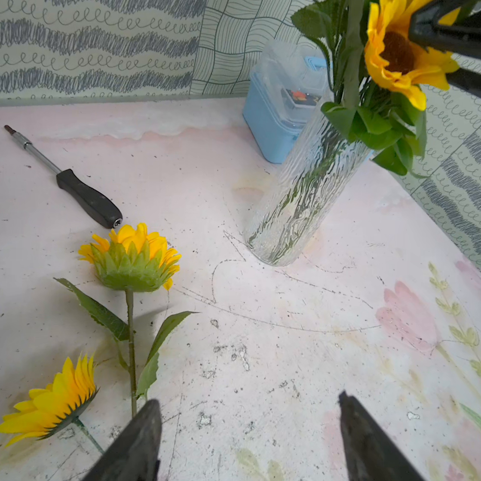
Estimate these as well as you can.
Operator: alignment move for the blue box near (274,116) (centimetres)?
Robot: right by 3.6 / up by 5.8
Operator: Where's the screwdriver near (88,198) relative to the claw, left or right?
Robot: left
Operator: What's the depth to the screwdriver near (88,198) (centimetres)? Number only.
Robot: 32.4
